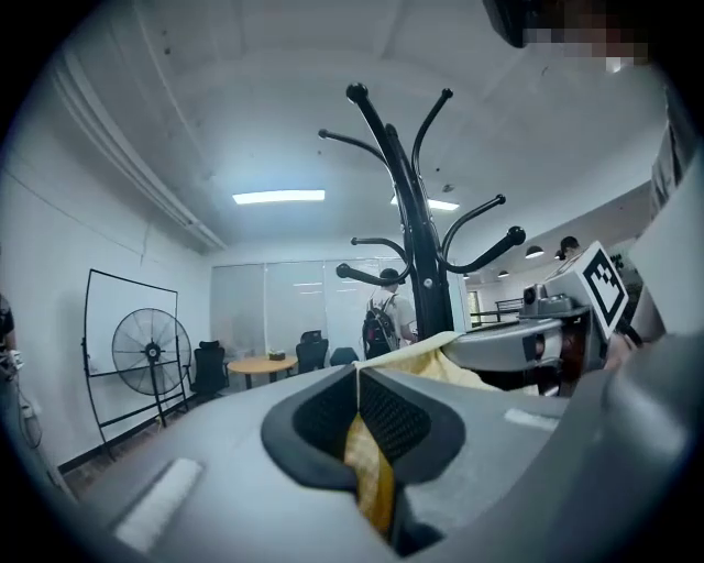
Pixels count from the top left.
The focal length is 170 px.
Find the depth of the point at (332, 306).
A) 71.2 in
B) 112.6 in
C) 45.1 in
B
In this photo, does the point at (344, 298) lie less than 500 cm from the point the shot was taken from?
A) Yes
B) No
A
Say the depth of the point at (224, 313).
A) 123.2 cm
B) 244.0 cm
B
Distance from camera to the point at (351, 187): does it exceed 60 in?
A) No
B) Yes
B
